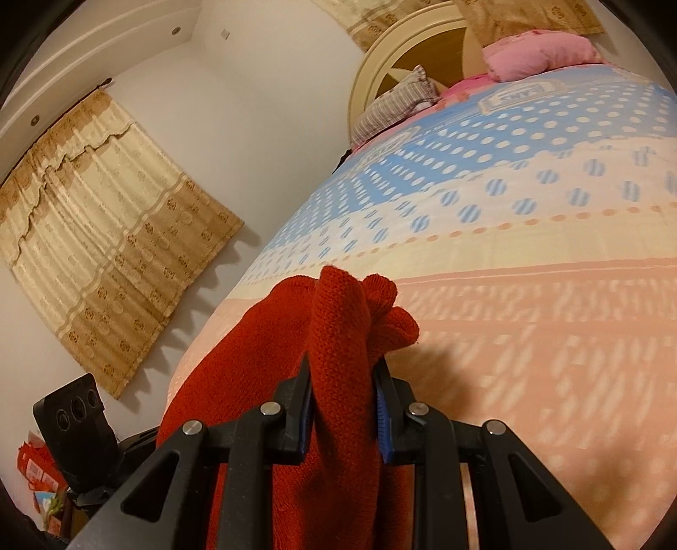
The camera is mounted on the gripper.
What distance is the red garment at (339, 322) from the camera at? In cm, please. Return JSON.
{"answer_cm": 10.0}
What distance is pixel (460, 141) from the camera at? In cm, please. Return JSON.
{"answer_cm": 46.2}
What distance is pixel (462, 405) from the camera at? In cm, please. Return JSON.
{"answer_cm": 15.0}
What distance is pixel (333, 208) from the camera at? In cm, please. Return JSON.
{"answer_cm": 72.1}
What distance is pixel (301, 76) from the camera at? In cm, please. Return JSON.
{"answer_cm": 144.0}
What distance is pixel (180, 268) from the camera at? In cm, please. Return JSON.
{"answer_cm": 140.7}
